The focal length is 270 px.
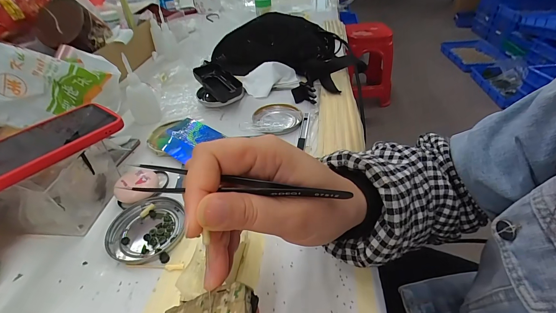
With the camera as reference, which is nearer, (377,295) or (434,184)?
(377,295)

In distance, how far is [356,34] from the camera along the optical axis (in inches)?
69.42

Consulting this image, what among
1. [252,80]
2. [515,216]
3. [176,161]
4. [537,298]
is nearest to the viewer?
[537,298]

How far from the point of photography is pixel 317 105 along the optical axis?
18.66 inches

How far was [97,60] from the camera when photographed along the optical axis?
45.7 centimetres

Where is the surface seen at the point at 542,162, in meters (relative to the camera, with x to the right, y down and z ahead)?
(0.209, 0.005, 0.214)

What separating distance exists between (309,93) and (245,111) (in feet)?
0.39

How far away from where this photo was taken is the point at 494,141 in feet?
0.84

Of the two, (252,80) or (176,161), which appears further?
(252,80)

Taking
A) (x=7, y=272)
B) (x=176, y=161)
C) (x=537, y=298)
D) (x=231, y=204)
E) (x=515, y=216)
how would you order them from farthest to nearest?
1. (x=176, y=161)
2. (x=7, y=272)
3. (x=515, y=216)
4. (x=537, y=298)
5. (x=231, y=204)

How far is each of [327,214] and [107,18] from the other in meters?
0.78

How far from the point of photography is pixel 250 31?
0.58m

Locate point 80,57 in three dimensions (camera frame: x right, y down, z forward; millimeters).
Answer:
(-329, -164, 452)

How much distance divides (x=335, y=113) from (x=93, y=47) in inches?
19.52

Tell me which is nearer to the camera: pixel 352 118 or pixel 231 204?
pixel 231 204

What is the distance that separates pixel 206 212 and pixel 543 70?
212.7 centimetres

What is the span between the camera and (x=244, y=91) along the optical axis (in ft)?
1.70

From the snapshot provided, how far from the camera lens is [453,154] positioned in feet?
0.98

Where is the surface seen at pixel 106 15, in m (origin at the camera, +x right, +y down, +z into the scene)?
(-0.423, -0.348, 0.671)

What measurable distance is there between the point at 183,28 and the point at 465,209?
850mm

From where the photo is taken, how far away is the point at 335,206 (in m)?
0.16

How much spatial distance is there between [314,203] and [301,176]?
1.7 cm

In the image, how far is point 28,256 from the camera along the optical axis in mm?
276
